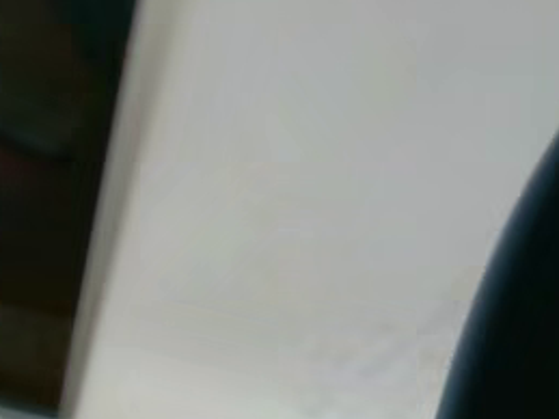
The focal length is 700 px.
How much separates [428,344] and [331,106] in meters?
0.215

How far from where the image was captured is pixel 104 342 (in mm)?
677

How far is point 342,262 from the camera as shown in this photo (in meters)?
0.434

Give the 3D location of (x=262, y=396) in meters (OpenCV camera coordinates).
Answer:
(-0.015, 0.175, 0.658)

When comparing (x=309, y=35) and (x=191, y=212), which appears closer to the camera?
(x=309, y=35)

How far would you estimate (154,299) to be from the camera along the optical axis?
1.862 feet

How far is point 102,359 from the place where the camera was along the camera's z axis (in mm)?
719

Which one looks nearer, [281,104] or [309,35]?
[309,35]

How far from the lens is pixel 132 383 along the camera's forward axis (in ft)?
2.435

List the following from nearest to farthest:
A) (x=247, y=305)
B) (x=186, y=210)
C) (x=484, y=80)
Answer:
(x=484, y=80), (x=186, y=210), (x=247, y=305)

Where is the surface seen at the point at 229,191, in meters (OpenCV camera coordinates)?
(-0.026, -0.010, 0.417)

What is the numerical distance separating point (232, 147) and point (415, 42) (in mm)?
129

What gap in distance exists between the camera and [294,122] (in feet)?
1.165

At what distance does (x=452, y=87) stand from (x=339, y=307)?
0.704ft

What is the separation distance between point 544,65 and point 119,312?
0.434 meters

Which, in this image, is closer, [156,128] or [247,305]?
[156,128]

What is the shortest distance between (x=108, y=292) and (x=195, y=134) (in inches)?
9.53

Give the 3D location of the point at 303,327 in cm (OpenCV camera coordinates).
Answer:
(1.9, 8.7, 51.9)

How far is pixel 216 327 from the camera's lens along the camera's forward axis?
1.871 ft

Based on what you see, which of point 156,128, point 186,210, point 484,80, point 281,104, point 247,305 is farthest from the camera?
point 247,305

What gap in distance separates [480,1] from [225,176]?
18.6 cm

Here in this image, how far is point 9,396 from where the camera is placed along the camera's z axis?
107.5 cm

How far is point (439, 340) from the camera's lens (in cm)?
46.8
